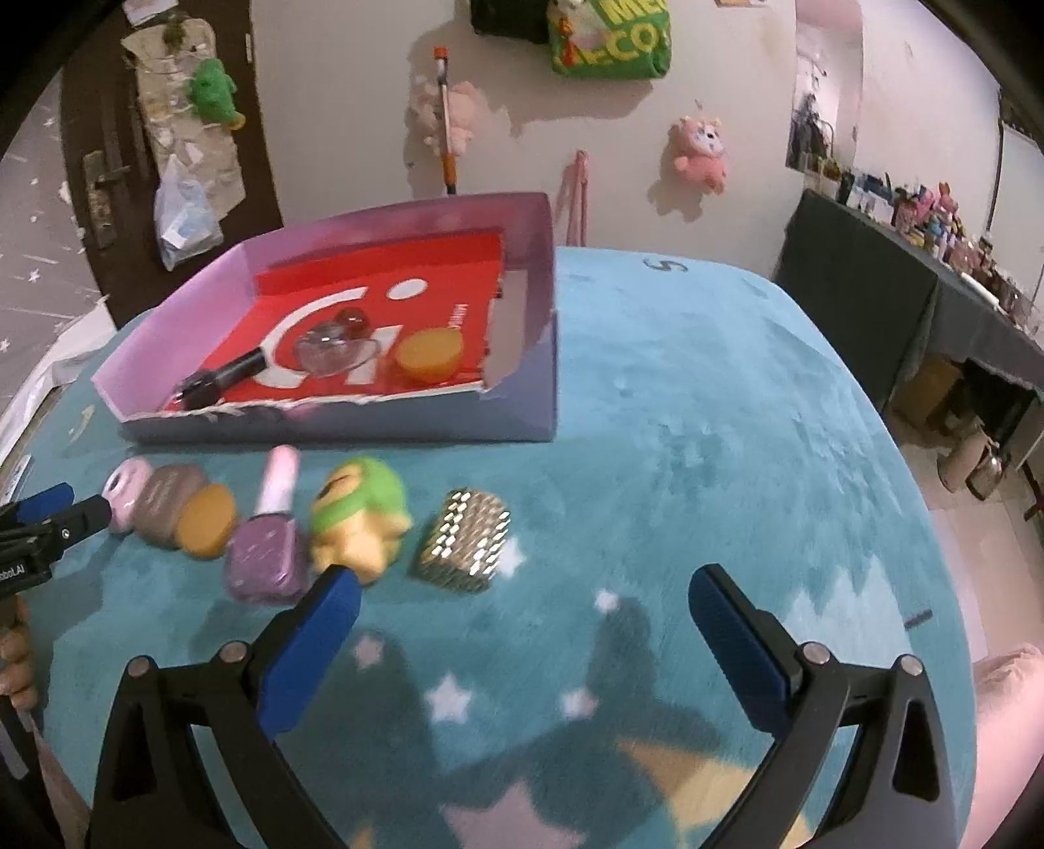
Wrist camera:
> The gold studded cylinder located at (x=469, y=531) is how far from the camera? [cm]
The camera is 13.1 centimeters from the gold studded cylinder located at (x=469, y=531).
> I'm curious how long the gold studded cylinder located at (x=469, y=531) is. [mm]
Roughly 36 millimeters.
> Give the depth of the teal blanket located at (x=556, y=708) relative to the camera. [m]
0.110 meters.
